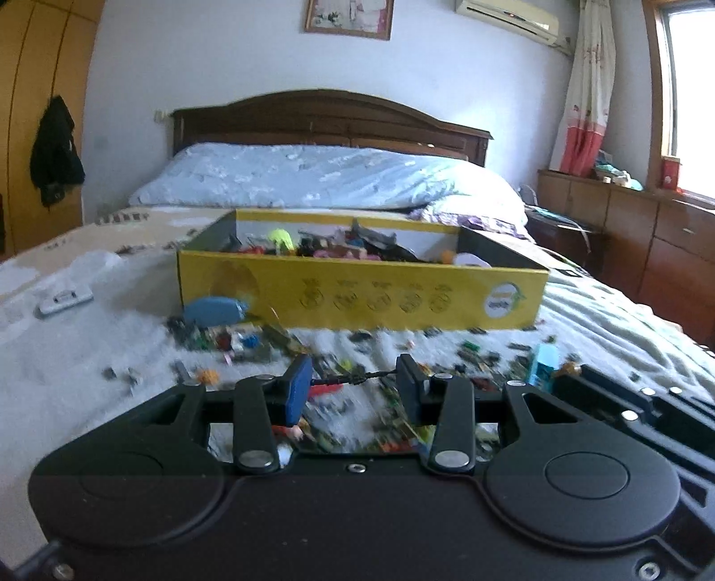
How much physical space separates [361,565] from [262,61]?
2368mm

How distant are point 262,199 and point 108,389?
1209 mm

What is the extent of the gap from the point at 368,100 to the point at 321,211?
3.472 ft

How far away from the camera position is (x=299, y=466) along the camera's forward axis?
63 millimetres

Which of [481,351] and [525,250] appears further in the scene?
[525,250]

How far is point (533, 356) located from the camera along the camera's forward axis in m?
0.371

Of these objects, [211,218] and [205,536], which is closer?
[205,536]

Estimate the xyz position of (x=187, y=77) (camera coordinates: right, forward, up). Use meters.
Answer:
(-1.157, 1.749, 1.396)

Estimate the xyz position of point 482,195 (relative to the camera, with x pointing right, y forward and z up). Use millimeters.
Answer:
(577, 1410, 394)

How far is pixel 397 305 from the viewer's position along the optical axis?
1.351 feet

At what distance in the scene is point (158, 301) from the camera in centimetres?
42.2

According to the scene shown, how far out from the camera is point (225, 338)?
345 mm

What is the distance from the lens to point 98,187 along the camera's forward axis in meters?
1.934

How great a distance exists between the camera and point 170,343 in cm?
33.0

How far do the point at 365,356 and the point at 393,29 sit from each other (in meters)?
2.265

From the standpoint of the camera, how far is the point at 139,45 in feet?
5.201

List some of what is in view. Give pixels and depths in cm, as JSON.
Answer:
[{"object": "yellow cardboard box", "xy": [358, 297], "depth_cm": 40.0}, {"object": "light blue block", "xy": [543, 364], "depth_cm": 33.6}, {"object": "blue oval toy", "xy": [215, 311], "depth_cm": 36.2}]

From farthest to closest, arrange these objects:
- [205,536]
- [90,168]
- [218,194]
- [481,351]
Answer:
[90,168] > [218,194] > [481,351] > [205,536]
